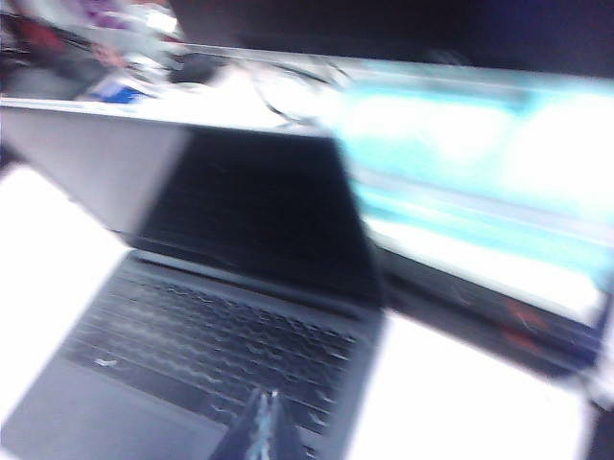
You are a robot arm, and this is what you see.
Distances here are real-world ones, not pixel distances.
The spot at pixel x=570, y=373 and the spot at pixel x=249, y=132 sit about 29 cm from each other.
In terms of distance to the camera, between the spot at pixel x=83, y=225 and the spot at pixel x=293, y=183 the larger belongs to the spot at pixel x=83, y=225.
The distance between the lens and the spot at pixel x=125, y=270 is 49 cm.
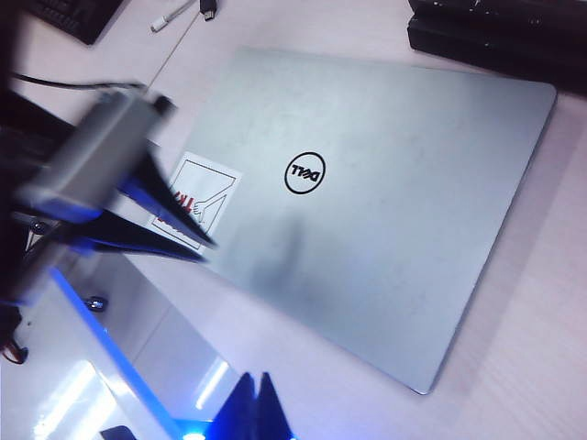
The spot at pixel x=538, y=282 and the spot at pixel x=304, y=294 sit about 17 cm from each other.
In terms of distance to the camera, between the spot at pixel x=77, y=50 and the spot at pixel x=304, y=294 the larger belongs to the spot at pixel x=77, y=50.
The distance between the lens and the spot at pixel x=523, y=281 is 28 cm.
